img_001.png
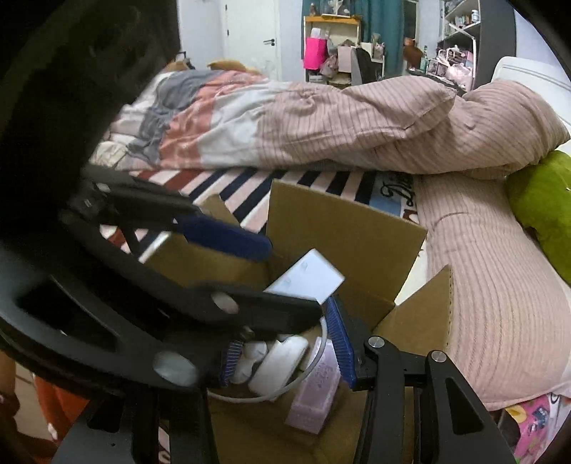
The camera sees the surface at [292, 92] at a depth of 49.3 cm.
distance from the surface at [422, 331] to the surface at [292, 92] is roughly 60.5 cm
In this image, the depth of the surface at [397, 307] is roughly 15.9 cm.
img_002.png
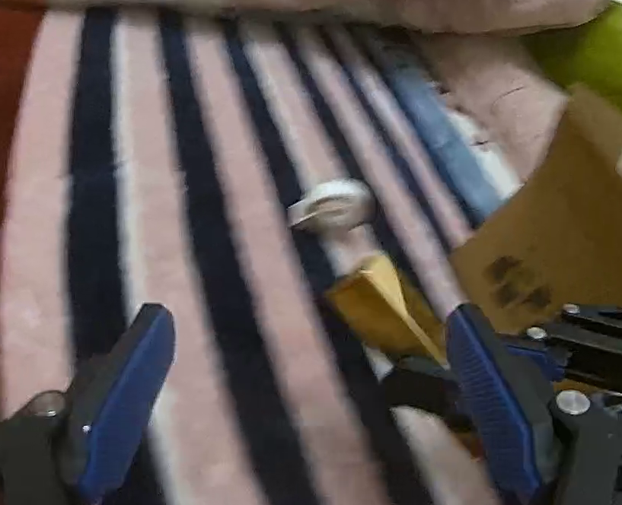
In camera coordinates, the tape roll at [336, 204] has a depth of 30.1 cm.
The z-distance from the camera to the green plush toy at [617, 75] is 60.3 cm.
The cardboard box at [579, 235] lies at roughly 26.3 cm from the camera.
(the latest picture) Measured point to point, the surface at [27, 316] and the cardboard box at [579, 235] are 31.0 cm apart.
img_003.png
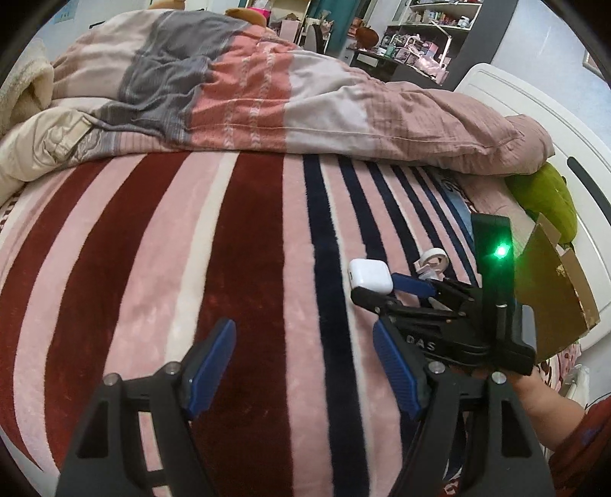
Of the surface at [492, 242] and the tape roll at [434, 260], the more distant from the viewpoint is the tape roll at [434, 260].
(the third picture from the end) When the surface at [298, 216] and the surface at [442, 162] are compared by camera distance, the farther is the surface at [442, 162].
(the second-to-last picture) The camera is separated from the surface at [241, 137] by 33.2 cm.
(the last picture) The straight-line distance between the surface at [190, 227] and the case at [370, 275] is 19.8 cm.
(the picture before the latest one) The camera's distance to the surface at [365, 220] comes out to 34.7 cm.
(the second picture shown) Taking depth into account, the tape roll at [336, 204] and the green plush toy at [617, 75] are 62.3 cm apart.
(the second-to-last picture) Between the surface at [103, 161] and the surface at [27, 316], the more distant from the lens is the surface at [103, 161].
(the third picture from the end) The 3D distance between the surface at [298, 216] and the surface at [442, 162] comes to 35.4 cm.
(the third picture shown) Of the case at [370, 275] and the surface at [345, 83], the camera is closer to the case at [370, 275].
